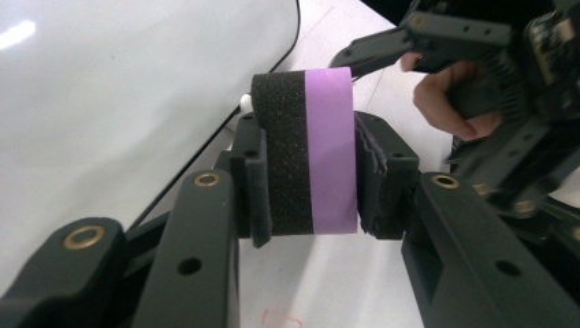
[INFO] closest between the eraser at (331, 149) and the surface at (261, 291): The eraser at (331, 149).
[INFO] depth reading for the surface at (302, 67): 29.1cm.
[INFO] the surface at (432, 23) or the surface at (370, 142) in front: The surface at (370, 142).
[INFO] spatial distance the eraser at (331, 149) to the surface at (417, 274): 4.7cm.
